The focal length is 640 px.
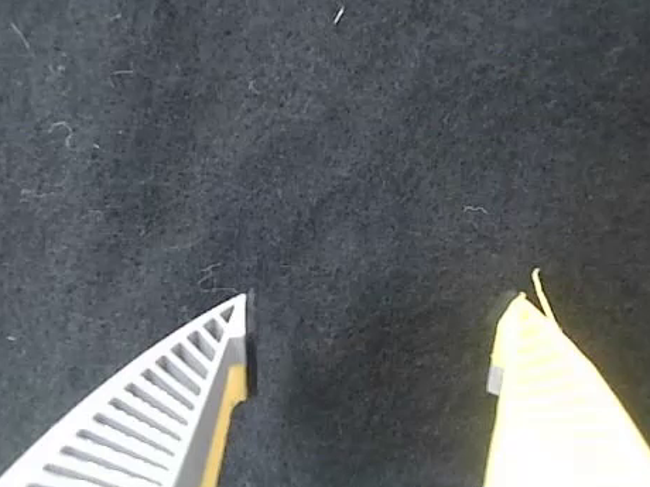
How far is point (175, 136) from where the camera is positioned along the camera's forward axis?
14.2 centimetres

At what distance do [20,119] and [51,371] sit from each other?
5.7cm

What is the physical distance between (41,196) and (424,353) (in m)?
0.091

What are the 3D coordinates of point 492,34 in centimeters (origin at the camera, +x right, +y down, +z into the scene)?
(3.7, -4.6, 14.4)

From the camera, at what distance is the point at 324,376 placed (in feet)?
0.459

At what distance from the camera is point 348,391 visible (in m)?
0.140

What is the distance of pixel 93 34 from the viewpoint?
0.143m

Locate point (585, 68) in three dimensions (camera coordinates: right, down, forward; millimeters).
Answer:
(57, -38, 143)

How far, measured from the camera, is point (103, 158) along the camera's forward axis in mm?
141

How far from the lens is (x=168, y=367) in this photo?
106mm

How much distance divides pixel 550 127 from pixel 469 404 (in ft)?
0.204

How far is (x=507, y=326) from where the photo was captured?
0.398 feet

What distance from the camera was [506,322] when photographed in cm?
12.3

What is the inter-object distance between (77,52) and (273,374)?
8.5 centimetres

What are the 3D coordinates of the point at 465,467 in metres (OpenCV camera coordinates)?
(0.029, 0.047, 0.139)

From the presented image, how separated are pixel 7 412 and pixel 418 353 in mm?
90

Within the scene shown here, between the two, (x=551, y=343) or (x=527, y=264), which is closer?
(x=551, y=343)

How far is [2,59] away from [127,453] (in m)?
0.102

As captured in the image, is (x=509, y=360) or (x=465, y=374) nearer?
(x=509, y=360)

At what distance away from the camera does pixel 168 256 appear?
5.52 inches

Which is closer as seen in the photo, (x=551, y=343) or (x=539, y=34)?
(x=551, y=343)
